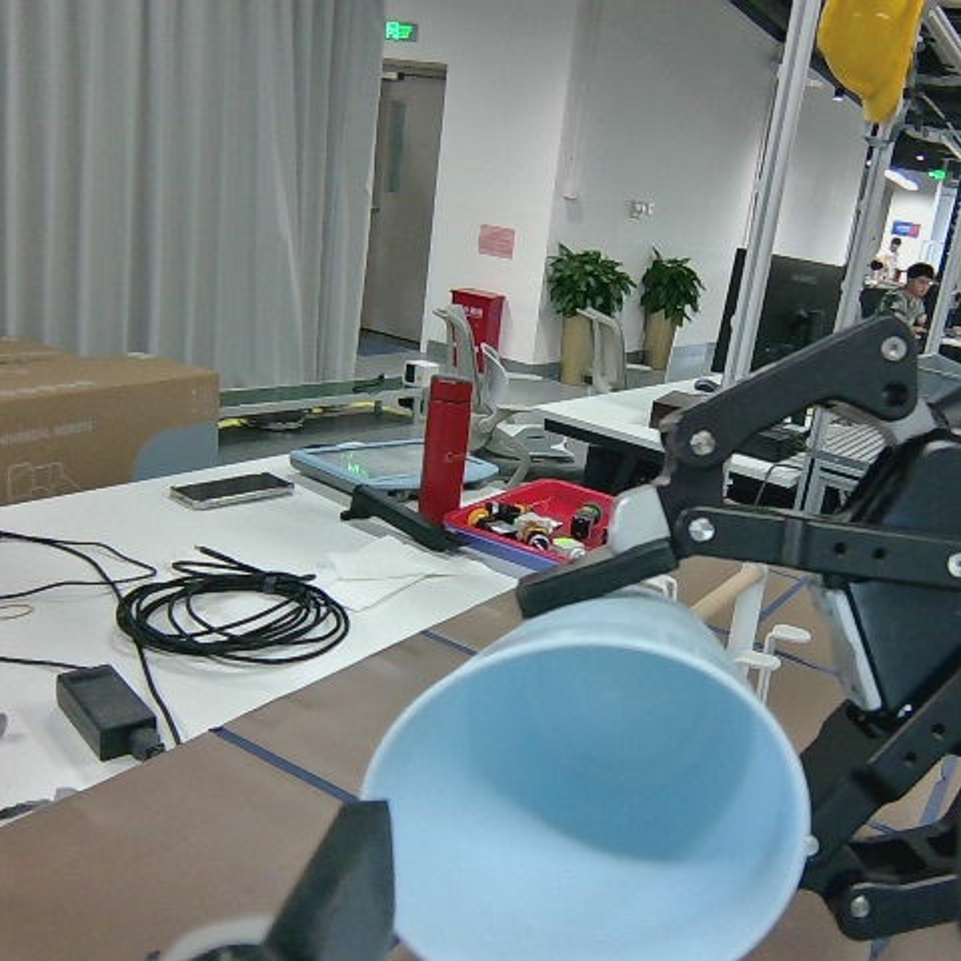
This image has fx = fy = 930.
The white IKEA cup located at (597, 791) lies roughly 2.3 inches from the fingertips.
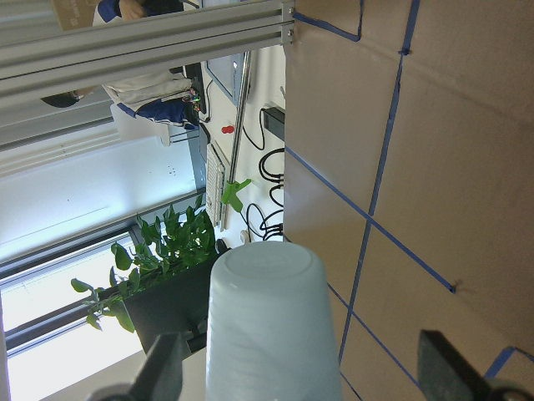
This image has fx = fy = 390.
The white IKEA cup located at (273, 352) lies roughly 1.0 inches from the fingertips.
